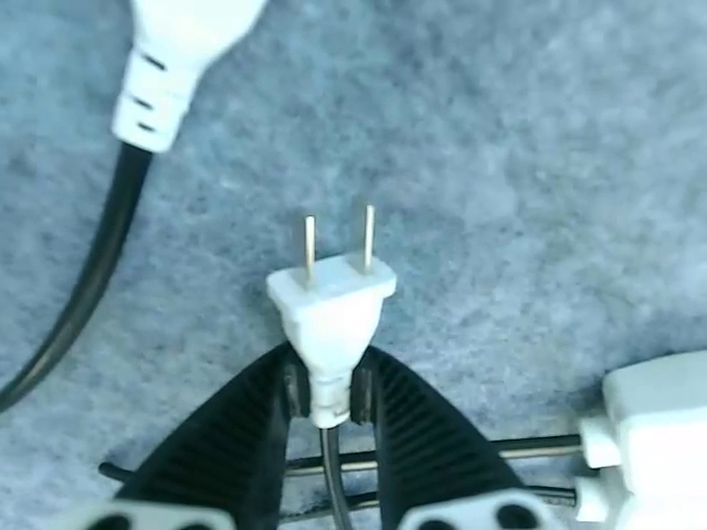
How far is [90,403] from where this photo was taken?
134mm

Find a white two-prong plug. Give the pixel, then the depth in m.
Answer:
[333, 304], 0.101 m

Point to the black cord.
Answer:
(333,490)

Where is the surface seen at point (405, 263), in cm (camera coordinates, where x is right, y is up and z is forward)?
(1.0, 0.1, 11.8)

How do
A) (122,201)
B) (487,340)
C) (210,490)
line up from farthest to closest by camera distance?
1. (487,340)
2. (122,201)
3. (210,490)

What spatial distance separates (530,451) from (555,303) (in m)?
0.046

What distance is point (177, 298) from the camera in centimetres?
12.0

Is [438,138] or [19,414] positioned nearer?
[438,138]

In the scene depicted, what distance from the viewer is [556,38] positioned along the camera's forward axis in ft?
0.315

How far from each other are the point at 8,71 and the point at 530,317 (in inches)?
4.92

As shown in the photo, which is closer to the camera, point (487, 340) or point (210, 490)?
point (210, 490)

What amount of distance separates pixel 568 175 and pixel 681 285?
44 millimetres

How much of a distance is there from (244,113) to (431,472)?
3.03 inches

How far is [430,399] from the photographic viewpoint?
105 mm

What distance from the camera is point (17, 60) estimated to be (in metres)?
0.093

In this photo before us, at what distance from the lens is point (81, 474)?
14.7cm

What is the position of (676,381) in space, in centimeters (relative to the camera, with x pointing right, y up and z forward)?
(7.5, -2.8, 12.0)

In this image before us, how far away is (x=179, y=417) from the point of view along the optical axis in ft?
0.454

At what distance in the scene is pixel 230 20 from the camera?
8.6cm
